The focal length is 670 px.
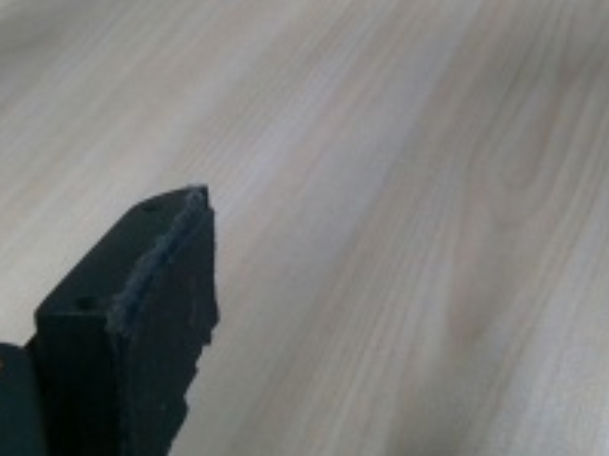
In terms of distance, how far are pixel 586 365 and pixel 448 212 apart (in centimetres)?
5.4

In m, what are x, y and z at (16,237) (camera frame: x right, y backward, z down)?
(-0.075, -0.183, 0.002)

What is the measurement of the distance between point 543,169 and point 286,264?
0.265ft

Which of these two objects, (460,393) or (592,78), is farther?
(592,78)

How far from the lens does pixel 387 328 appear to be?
16.3cm

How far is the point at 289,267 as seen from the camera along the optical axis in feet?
0.573

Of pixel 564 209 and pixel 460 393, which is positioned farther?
pixel 564 209

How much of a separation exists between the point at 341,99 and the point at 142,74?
0.214 feet

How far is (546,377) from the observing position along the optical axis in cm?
15.4

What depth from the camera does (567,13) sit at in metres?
0.232

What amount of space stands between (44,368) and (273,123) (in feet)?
0.462

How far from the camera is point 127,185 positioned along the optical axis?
19.3 cm

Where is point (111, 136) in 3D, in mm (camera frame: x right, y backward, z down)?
(-57, -204, -28)

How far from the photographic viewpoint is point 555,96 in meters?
0.208

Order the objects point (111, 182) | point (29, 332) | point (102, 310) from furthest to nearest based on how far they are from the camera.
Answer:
1. point (111, 182)
2. point (29, 332)
3. point (102, 310)

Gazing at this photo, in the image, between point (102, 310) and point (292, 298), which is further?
point (292, 298)

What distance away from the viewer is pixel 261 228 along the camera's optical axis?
0.182 m

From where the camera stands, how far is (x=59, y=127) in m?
0.207

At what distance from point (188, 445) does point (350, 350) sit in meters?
0.042

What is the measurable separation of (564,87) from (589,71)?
0.041 ft

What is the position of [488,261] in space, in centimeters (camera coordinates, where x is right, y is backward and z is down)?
(4.9, -17.3, 0.9)

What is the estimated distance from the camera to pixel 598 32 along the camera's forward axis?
8.92 inches

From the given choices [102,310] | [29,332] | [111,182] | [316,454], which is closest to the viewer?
[102,310]
